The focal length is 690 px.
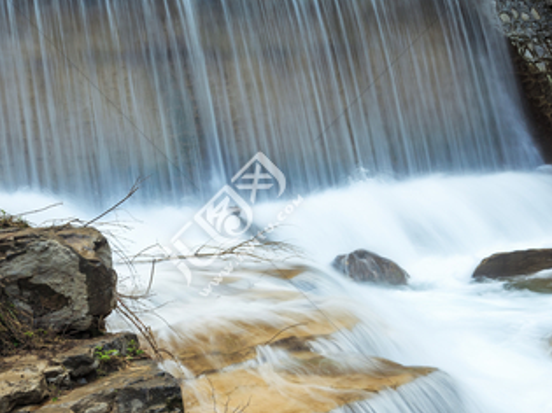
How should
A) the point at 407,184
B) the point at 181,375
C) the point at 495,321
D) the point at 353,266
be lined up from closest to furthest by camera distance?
the point at 181,375, the point at 495,321, the point at 353,266, the point at 407,184

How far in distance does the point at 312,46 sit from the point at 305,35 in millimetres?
219

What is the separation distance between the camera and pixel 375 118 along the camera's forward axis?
1240 centimetres

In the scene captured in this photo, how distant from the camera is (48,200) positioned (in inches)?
389

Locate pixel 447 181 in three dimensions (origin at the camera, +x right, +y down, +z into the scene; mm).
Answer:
(2942, -432, 12055)

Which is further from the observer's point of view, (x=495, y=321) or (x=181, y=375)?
(x=495, y=321)

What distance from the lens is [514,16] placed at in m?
13.2

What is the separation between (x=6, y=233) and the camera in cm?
374

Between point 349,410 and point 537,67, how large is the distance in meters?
11.0

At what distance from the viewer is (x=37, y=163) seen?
10.1 metres

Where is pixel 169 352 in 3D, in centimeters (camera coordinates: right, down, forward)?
(-66, 90, 416)

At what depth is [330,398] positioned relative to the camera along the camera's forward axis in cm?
391

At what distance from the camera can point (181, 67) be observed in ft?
36.7

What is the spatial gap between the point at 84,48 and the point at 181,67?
1.56 meters

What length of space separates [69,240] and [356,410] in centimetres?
187

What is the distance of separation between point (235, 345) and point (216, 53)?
781cm

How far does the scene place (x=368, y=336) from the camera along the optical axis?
5.14 metres

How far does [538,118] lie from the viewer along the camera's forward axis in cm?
1313

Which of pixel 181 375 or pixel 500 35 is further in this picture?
pixel 500 35

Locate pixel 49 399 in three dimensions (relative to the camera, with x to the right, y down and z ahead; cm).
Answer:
(-103, 89, 305)

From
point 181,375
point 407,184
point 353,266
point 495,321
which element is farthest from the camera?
point 407,184

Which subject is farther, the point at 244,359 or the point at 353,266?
the point at 353,266

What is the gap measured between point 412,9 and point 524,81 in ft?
8.26
